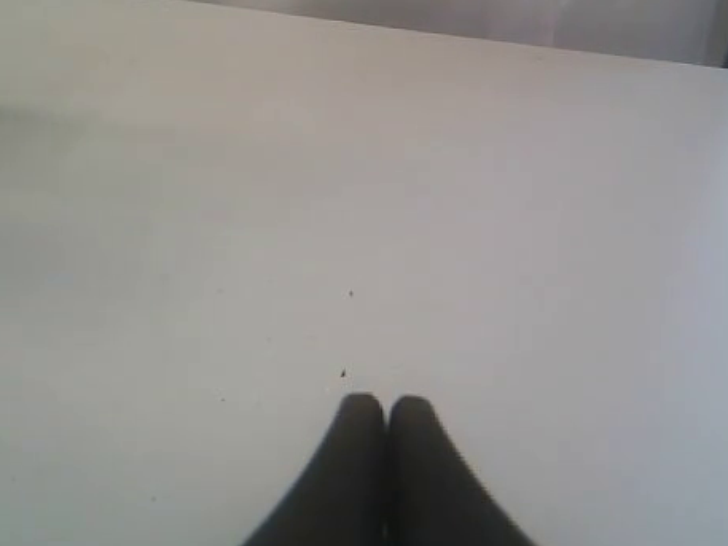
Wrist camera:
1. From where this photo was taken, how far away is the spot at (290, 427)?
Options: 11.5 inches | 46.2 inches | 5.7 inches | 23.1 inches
11.5 inches
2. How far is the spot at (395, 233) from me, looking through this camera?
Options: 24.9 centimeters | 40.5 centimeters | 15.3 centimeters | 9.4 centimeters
40.5 centimeters
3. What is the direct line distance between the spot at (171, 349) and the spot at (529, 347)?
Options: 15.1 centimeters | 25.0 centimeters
15.1 centimeters
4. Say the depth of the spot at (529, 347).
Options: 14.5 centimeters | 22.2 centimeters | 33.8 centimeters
33.8 centimeters
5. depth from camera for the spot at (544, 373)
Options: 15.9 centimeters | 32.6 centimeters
32.6 centimeters
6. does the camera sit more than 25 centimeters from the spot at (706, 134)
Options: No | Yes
Yes
